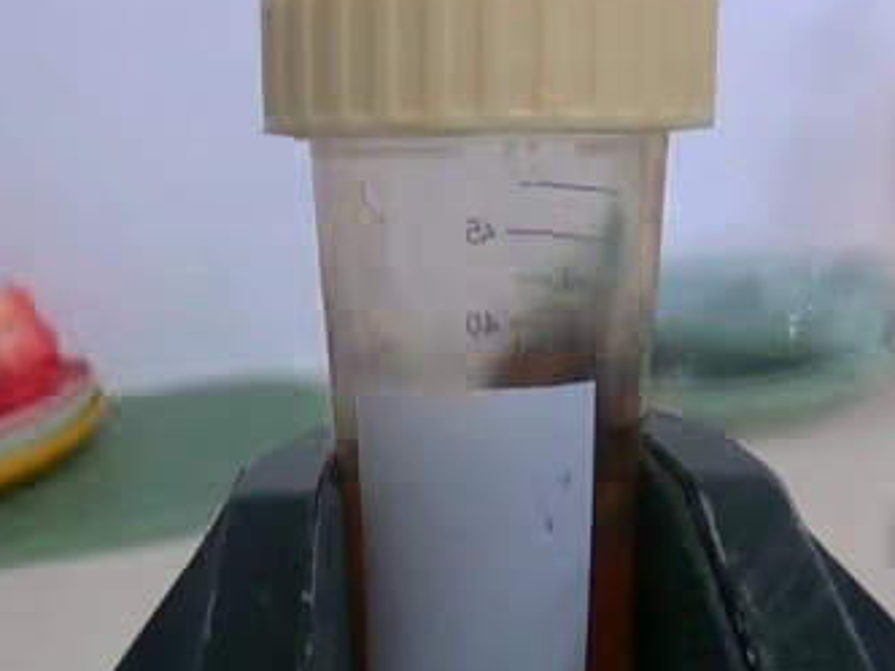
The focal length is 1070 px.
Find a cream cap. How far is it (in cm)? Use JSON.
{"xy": [478, 36], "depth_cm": 6.9}
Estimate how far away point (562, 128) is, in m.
0.070
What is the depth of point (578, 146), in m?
0.072
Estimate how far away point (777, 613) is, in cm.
6.5
